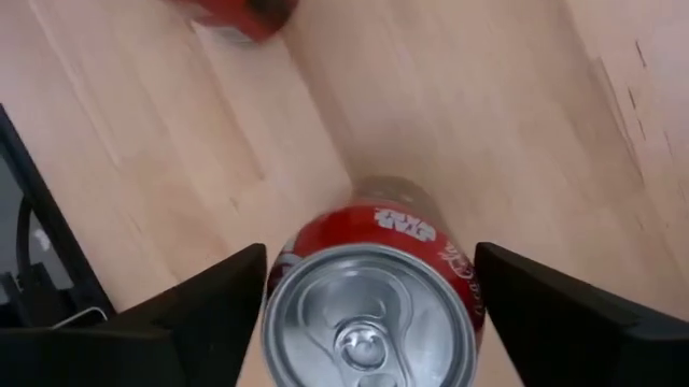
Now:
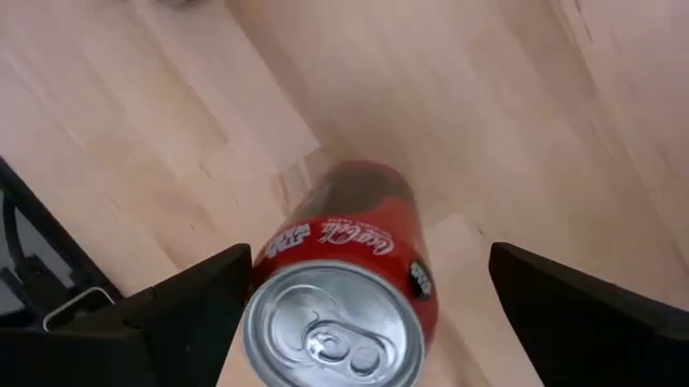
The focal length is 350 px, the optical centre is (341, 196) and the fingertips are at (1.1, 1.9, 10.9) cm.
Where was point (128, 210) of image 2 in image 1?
[146, 230]
